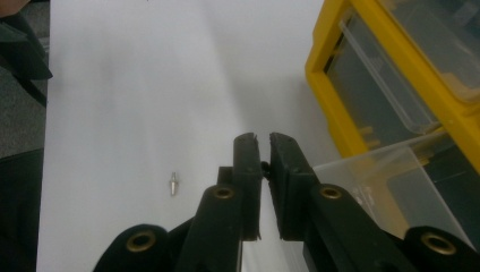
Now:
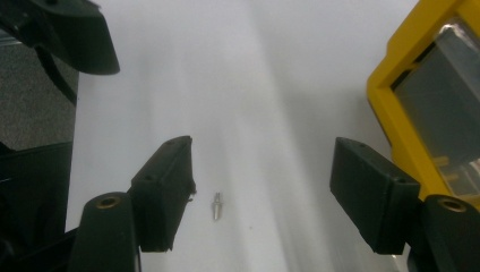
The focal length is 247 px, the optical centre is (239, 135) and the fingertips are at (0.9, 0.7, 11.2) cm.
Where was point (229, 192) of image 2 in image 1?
[184, 171]
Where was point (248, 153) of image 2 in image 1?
[201, 137]
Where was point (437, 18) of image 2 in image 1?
[338, 9]
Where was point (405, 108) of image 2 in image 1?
[336, 88]
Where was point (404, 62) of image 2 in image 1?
[327, 49]
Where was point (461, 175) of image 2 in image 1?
[382, 140]
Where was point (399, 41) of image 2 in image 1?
[318, 31]
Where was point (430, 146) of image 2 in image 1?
[357, 119]
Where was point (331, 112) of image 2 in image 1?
[276, 98]
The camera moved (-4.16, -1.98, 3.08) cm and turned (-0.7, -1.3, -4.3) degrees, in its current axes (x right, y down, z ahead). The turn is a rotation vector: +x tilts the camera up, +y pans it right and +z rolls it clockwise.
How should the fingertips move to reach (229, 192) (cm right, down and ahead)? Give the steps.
Same point in image 1: (184, 171)
Lens distortion: small
Without the rotation = (184, 171) rotated by (0.7, 1.3, 4.3) degrees = (188, 164)
Parallax in x = 188 − 229 = -41 px
Pixels from centre = 188 − 239 = -51 px
Depth = (focal length × move right − pixels from centre × move ahead) ÷ parallax = (247 × (-4.16) − (-51) × 3.08) ÷ (-41) = (-1027.52 − (-157.08)) ÷ (-41) = -870.44 ÷ (-41) = 21.2 cm
Right of the camera = (x − centre x) × depth ÷ focal length = (229 − 239) × 21.2 ÷ 247 = -0.9 cm
Down from the camera = (y − centre y) × depth ÷ focal length = (192 − 135) × 21.2 ÷ 247 = 4.9 cm
Offset = (right, down, depth) − fingertips = (-0.9, 4.9, 21.2) − (0.9, 0.7, 11.2) = (-1.8, 4.2, 10.0) cm
Between the fingers? no
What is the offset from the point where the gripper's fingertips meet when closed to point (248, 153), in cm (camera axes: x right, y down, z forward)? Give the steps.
Same point in image 1: (201, 137)
Lens distortion: small
Without the rotation = (201, 137) rotated by (0.7, 1.3, 4.3) degrees = (207, 131)
Parallax in x = 207 − 248 = -41 px
Pixels from centre = 207 − 239 = -32 px
Depth = (focal length × move right − pixels from centre × move ahead) ÷ parallax = (247 × (-4.16) − (-32) × 3.08) ÷ (-41) = (-1027.52 − (-98.56)) ÷ (-41) = -928.96 ÷ (-41) = 22.7 cm
Right of the camera = (x − centre x) × depth ÷ focal length = (248 − 239) × 22.7 ÷ 247 = 0.8 cm
Down from the camera = (y − centre y) × depth ÷ focal length = (153 − 135) × 22.7 ÷ 247 = 1.7 cm
Offset = (right, down, depth) − fingertips = (0.8, 1.7, 22.7) − (0.9, 0.7, 11.2) = (-0.1, 1.0, 11.5) cm
Between the fingers? no
